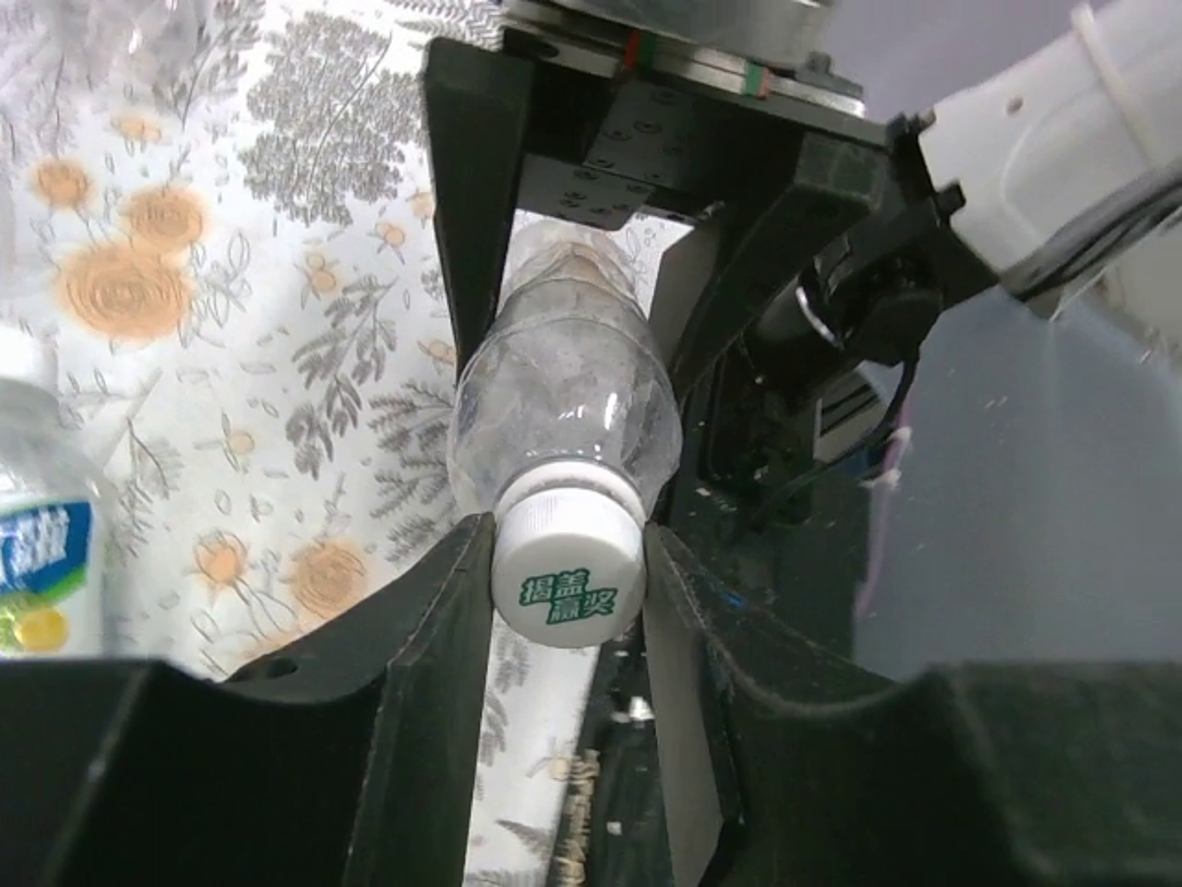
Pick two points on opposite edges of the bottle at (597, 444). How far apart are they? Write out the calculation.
True size ≈ 5.6 cm
Edges: (454, 408), (676, 465)
Size in the image = √((676 - 454)² + (465 - 408)²) = 229 px
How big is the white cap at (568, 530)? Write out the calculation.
True size ≈ 3.5 cm
Edges: (568, 462), (568, 647)
Size in the image = 647 - 462 = 185 px
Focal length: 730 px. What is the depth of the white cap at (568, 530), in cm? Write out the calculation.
Depth = focal length × true size / size in the image = 730 × 3.5 / 185 = 13.8 cm
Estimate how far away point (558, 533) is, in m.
0.127
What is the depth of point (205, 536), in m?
0.261
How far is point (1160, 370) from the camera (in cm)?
70.0
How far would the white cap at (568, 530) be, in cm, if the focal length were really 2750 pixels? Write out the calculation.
Depth = focal length × true size / size in the image = 2750 × 3.5 / 185 = 52.0 cm
